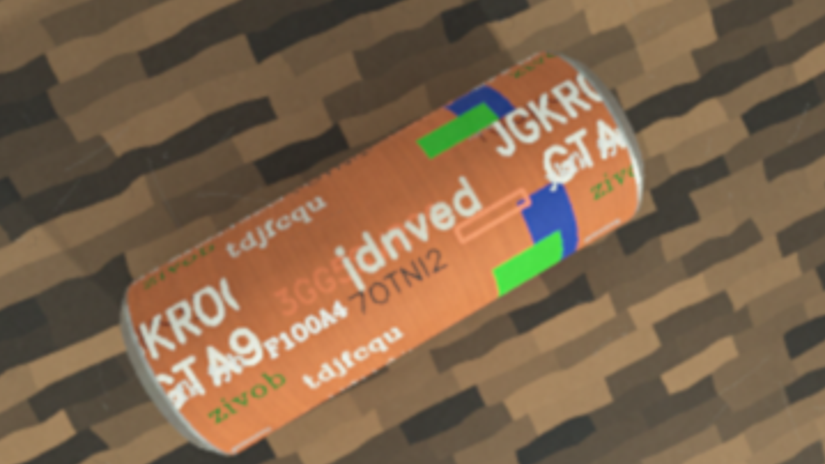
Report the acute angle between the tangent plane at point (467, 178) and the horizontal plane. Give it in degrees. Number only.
18

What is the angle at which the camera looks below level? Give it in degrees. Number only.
82

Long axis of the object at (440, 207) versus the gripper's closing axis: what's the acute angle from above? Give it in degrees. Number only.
28

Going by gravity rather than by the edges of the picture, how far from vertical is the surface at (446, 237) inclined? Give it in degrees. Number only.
87

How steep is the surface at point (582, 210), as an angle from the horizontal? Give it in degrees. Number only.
31

